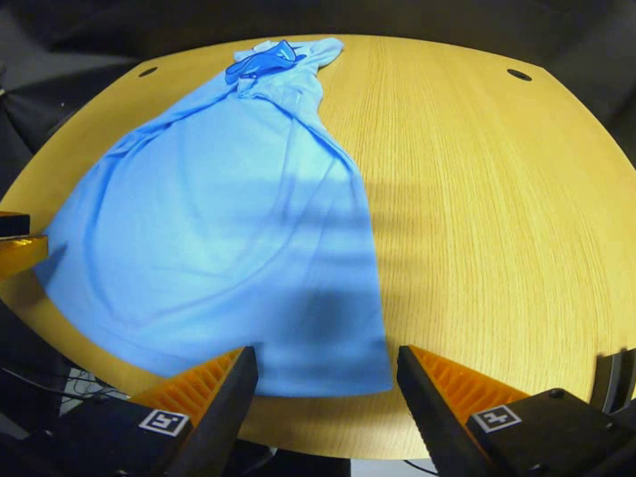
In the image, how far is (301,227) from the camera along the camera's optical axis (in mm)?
205

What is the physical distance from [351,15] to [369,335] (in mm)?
663

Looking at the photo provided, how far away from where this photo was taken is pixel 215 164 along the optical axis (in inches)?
9.87

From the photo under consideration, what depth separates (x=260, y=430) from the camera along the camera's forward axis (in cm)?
13.2

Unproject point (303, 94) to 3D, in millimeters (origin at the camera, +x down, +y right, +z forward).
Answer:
(-195, -18, 300)

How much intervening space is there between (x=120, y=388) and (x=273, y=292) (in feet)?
0.49

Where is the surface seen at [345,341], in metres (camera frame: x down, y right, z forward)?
(0.070, 0.016, 0.159)

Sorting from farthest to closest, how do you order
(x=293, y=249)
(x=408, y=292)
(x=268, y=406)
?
(x=293, y=249)
(x=408, y=292)
(x=268, y=406)

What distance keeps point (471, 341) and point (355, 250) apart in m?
0.10

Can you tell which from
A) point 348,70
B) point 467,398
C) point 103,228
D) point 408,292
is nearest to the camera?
point 467,398

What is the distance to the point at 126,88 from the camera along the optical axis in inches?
17.73

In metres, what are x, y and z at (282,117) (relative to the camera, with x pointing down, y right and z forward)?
(-0.150, -0.040, 0.285)

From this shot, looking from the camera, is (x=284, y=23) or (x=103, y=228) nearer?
(x=103, y=228)

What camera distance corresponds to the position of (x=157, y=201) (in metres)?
0.23

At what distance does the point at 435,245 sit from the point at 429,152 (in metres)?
0.11

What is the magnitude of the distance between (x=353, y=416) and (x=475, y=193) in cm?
20.9

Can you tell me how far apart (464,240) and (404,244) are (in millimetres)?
47

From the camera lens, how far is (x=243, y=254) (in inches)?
7.76

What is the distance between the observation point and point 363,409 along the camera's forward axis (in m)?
0.14

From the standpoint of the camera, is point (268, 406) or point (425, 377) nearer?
point (425, 377)

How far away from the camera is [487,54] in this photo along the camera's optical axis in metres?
0.43

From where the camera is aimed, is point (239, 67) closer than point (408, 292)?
No

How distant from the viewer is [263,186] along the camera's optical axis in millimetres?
230
